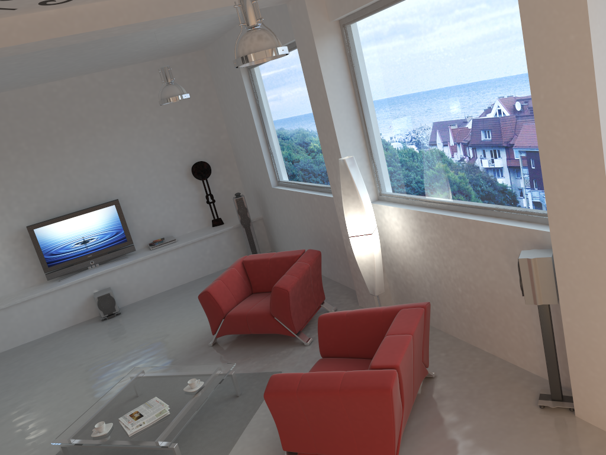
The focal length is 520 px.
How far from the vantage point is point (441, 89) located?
4.08m

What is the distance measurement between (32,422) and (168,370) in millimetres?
1593

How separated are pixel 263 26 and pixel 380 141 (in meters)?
2.37

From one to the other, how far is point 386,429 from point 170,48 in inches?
250

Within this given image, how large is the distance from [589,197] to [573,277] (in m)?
0.53

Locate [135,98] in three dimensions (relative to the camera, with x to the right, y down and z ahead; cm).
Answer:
(-267, -206, 839)

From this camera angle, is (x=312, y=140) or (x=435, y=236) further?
(x=312, y=140)

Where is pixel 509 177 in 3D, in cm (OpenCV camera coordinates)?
(147, -36, 375)

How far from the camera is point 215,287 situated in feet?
18.9

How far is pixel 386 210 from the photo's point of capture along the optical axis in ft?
16.9

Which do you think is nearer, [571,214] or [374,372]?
[571,214]

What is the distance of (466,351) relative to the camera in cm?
452

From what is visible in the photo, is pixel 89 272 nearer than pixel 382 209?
No

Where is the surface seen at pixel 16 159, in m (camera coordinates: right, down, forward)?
(-4.25, -1.02, 7.80)

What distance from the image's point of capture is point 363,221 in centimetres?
485

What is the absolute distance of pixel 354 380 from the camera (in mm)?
3229

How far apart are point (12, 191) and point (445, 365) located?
673 centimetres

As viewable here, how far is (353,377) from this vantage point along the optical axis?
3.25m

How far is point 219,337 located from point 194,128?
4098mm

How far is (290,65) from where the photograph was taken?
20.7ft

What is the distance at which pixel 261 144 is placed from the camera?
7783mm

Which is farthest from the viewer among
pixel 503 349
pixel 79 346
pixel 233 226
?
pixel 233 226

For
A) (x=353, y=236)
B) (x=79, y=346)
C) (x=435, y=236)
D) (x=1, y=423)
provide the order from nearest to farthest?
1. (x=435, y=236)
2. (x=353, y=236)
3. (x=1, y=423)
4. (x=79, y=346)
